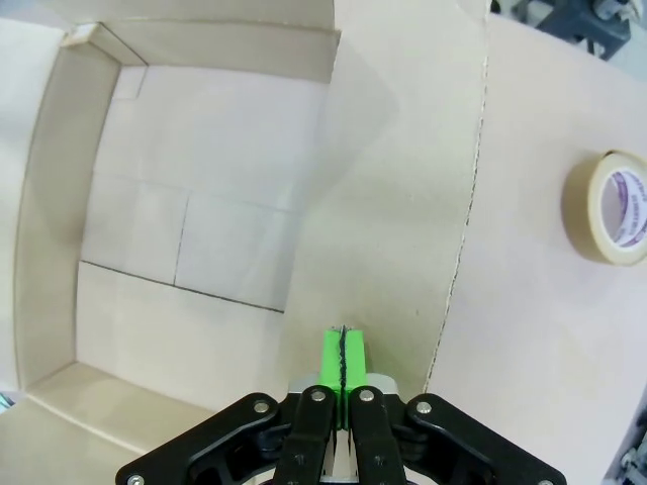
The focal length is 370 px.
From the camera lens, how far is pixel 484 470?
2.87 inches

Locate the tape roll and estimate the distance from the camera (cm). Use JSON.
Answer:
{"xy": [612, 207], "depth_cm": 31.6}

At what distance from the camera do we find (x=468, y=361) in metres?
0.335

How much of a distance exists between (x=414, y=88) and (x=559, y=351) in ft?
1.024

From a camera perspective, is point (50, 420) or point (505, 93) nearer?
point (50, 420)

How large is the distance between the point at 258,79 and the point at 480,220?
252mm

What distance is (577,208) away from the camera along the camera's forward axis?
292mm

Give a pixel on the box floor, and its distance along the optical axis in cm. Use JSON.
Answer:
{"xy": [203, 202], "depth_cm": 33.4}

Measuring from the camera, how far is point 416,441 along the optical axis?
0.092 meters

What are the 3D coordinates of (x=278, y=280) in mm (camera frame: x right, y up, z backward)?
(-42, -26, -337)

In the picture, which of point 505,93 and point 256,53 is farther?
point 505,93

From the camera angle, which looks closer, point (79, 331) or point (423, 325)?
point (423, 325)

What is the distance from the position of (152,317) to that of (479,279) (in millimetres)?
327

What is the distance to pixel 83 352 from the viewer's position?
35.3 centimetres

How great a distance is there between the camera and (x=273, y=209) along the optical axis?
33.2 cm

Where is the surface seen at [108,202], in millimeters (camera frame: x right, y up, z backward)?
(-227, 52, -338)

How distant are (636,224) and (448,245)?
27.1 cm

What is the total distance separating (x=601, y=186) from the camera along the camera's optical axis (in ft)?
0.887

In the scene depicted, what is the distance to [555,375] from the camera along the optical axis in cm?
33.2
